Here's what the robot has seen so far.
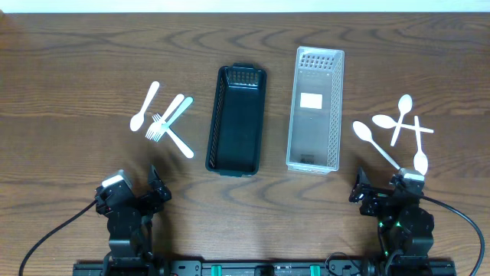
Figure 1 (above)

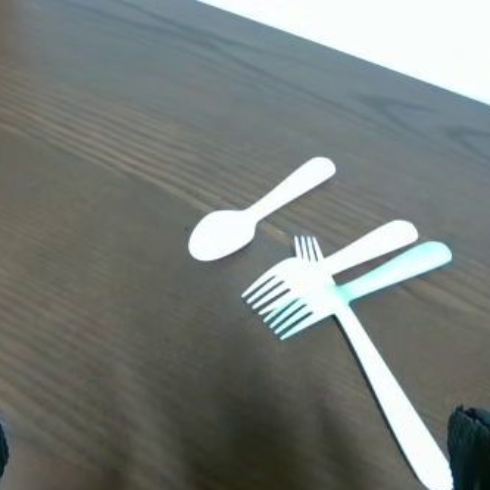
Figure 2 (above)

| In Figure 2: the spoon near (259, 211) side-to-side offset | Right by 2.7 centimeters |
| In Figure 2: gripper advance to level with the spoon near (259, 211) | 24.7 centimeters |
